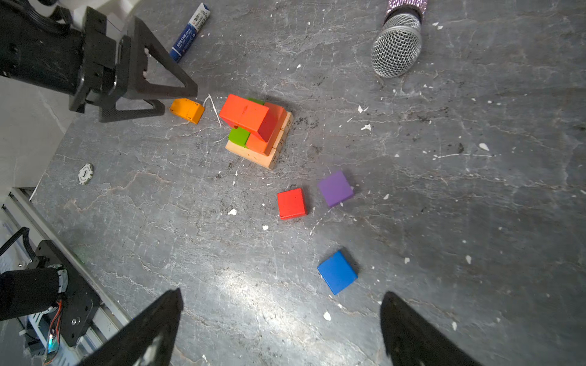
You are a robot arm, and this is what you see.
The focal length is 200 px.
**Question:** To tow the red cube seen at 291,202 farther from the glitter-handled microphone, which way should the robot drag it, right or left?
**Answer:** left

**Question:** If the gripper were lined up over the glitter-handled microphone but meant to reach the red cube seen at 291,202, which way should it shift in the image, right or left?
**Answer:** left

